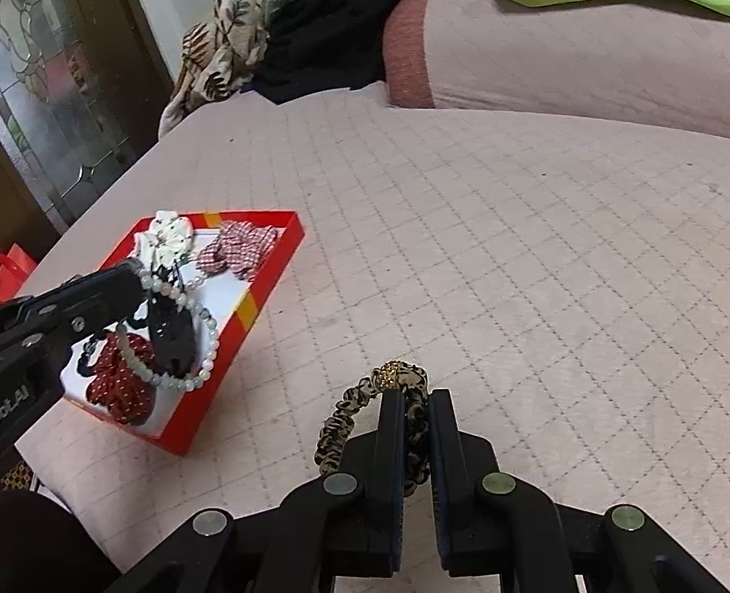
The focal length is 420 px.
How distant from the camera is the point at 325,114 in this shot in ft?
2.183

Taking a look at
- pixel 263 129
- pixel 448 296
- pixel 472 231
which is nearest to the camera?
pixel 448 296

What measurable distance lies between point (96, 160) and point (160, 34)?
17.65 inches

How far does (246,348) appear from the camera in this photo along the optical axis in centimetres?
35.5

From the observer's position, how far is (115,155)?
106.6 centimetres

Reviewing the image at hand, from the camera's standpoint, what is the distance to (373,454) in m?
0.089

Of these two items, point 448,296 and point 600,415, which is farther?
point 448,296

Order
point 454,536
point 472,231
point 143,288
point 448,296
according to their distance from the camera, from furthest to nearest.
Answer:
point 472,231, point 448,296, point 143,288, point 454,536

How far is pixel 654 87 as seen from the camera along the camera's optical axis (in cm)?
43.3

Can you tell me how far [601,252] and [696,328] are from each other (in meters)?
0.111

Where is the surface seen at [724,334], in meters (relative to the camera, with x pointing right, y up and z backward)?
(0.274, -0.031, -0.234)

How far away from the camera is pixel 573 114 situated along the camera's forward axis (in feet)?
1.734

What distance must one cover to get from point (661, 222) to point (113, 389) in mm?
525

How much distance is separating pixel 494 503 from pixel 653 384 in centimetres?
24.1

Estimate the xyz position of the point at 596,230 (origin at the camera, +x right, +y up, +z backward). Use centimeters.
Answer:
(21.3, 6.1, -34.4)

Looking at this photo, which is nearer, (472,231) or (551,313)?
(551,313)

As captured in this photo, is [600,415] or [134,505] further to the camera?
[134,505]

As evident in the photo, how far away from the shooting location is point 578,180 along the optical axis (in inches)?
15.54

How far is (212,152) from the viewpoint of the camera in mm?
688

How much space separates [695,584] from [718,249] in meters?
0.378

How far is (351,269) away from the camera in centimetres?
38.9

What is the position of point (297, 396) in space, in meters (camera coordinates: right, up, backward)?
(-0.052, -0.075, -0.307)

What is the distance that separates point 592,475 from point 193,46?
1036 millimetres
